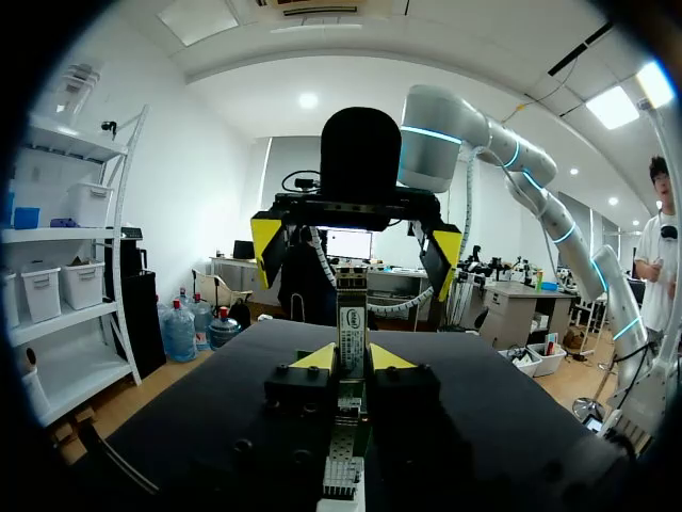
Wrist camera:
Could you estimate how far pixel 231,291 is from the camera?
about 186.5 centimeters
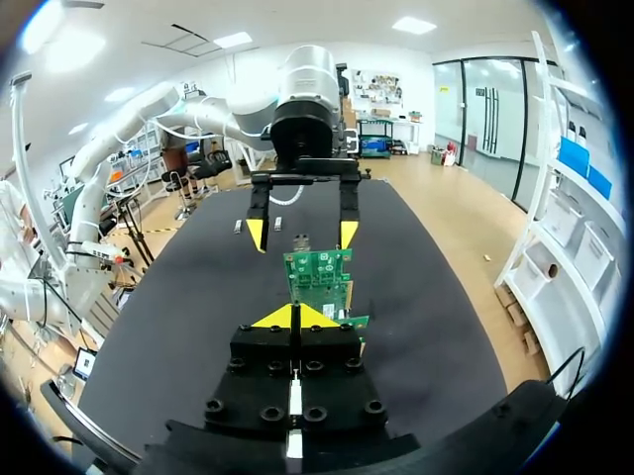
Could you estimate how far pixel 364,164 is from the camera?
about 318.9 centimeters
